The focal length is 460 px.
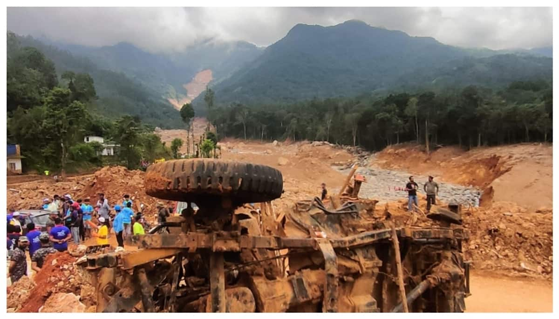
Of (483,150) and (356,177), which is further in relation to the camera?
(483,150)

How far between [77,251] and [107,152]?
34.9 meters

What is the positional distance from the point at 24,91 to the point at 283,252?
42.5m

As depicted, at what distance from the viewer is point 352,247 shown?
479cm

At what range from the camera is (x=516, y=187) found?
25.2 meters

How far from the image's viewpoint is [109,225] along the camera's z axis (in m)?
14.7

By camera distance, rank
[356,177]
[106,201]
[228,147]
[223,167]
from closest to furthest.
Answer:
[223,167]
[356,177]
[106,201]
[228,147]

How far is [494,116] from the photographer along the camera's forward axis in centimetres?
3800

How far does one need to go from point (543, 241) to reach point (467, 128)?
28213mm

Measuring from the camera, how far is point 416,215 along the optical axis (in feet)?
24.4

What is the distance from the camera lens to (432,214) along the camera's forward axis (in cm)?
591

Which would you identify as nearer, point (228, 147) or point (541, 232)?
point (541, 232)

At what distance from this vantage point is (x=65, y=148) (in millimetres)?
31547

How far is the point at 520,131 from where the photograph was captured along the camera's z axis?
38.0m

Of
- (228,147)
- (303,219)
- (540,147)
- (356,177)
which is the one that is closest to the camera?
(303,219)

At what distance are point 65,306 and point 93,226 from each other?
7.32 m

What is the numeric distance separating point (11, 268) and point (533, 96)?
46.8 m

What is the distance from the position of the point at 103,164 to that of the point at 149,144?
5.38 m

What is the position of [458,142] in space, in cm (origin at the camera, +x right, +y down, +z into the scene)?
(1655, -162, 4284)

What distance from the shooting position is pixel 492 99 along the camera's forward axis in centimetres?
4097

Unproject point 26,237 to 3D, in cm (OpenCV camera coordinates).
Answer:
(-502, 155, 919)

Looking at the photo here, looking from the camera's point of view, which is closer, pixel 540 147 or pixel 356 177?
pixel 356 177

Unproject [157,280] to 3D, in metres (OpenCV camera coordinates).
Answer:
(-1.05, 1.04, 3.97)
